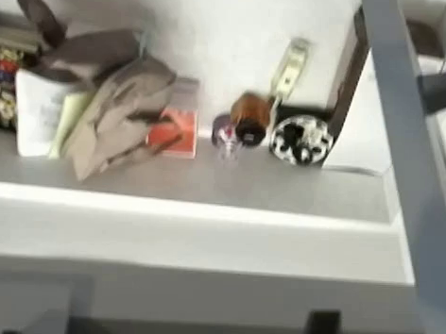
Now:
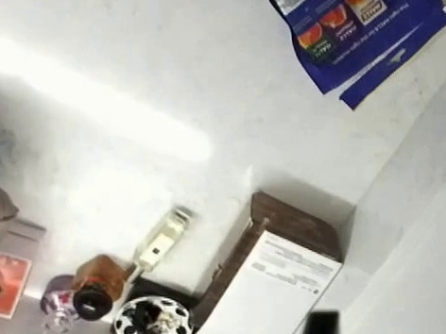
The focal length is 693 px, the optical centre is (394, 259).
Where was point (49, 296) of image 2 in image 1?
[217, 133]
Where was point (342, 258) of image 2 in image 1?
[443, 55]
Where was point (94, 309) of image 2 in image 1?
[253, 138]
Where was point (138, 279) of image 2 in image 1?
[279, 107]
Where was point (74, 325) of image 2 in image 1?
[241, 152]
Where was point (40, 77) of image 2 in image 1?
out of view
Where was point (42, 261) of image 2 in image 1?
[204, 107]
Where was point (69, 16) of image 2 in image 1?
out of view
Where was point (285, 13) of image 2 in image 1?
out of view
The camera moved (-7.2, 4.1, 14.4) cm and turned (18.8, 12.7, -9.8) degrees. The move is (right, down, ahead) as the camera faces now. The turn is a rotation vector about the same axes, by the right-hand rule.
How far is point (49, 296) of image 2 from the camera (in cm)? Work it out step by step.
Same point in image 1: (217, 133)
Lens distortion: small
Corrected for the turn = (217, 133) rotated by (-18.8, -12.7, 9.8) degrees = (50, 317)
Shift in y = 317 - 296 = 21 px
Pixels from centre = 317 - 259 = 58 px
Depth = (focal length * move down - pixels from centre * move ahead) / shift = (693 * 4.1 - 58 * 14.4) / 21 = (2841.3 - 835.2) / 21 = 2006.1 / 21 = 95.5 cm
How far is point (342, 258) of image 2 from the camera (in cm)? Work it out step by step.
Same point in image 1: (443, 55)
Lens distortion: small
Corrected for the turn = (443, 55) rotated by (-18.8, -12.7, 9.8) degrees = (303, 285)
Shift in x = 303 - 342 = -39 px
Pixels from centre = 303 - 394 = -91 px
Depth = (focal length * move right - pixels from centre * move ahead) / shift = (693 * (-7.2) - (-91) * 14.4) / (-39) = (-4989.6 - (-1310.4)) / (-39) = -3679.2 / (-39) = 94.3 cm
